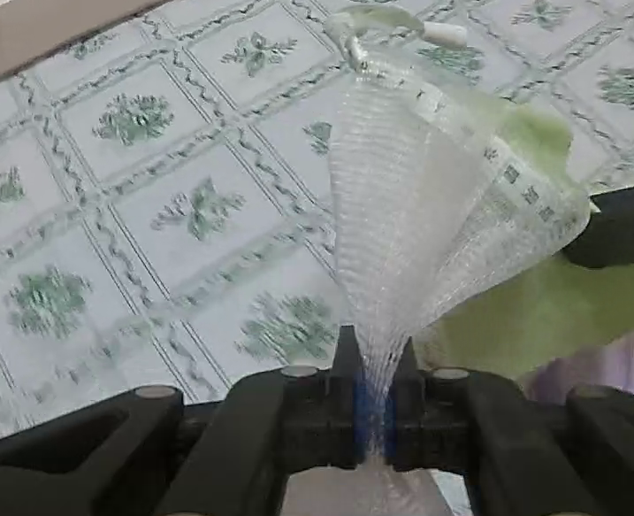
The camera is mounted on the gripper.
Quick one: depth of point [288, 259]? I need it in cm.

Approx. 37cm.

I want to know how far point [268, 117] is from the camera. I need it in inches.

Approx. 16in.

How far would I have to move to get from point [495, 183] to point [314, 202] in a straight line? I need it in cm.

Approx. 23cm.

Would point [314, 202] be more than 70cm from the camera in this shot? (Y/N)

N.

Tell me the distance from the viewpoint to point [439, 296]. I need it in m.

Approx. 0.14m.

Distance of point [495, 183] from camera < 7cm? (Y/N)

N.

